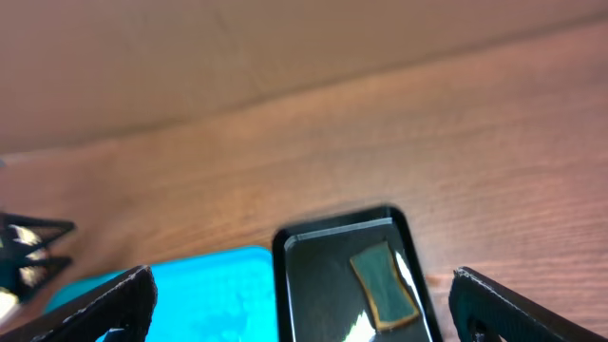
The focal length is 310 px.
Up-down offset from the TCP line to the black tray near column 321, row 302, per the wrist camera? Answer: Nudge it 26.5 cm down.
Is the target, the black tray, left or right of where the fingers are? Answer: Easy: right.
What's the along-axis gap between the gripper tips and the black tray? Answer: 23.2 cm in the pointing direction.
